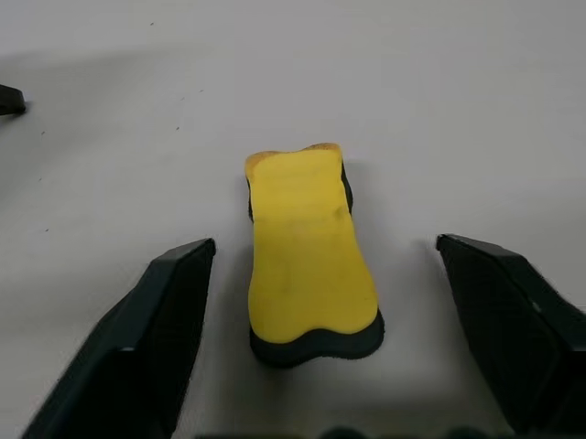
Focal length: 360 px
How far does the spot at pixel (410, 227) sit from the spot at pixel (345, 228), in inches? 1in
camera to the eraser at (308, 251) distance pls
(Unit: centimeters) 10cm
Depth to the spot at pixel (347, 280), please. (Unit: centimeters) 9cm
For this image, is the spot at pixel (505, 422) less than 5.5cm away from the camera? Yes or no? No
